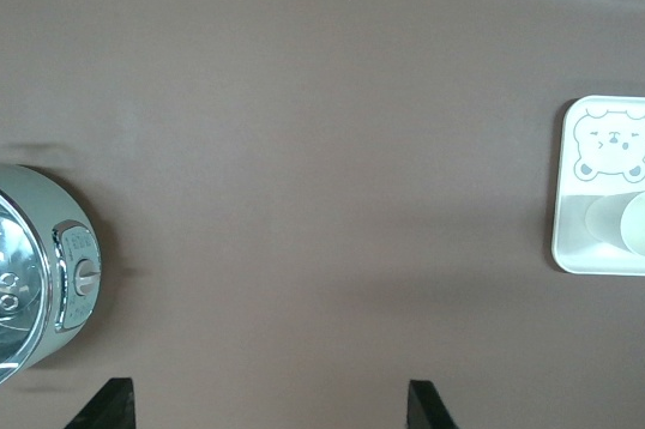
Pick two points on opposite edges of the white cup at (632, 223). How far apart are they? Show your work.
Real size ≈ 6.5 cm
Opposite edges: (632, 193), (632, 252)
Size in the image = 252 − 193 = 59 px
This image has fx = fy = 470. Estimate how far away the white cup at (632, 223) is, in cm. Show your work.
Distance = focal length × real size / size in the image = 470 × 6.5 / 59 = 51.8 cm
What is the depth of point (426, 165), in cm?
58.5
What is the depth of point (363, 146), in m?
0.58
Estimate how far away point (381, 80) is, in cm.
57.4
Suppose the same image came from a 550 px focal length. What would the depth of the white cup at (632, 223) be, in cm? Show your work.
Distance = focal length × real size / size in the image = 550 × 6.5 / 59 = 60.6 cm
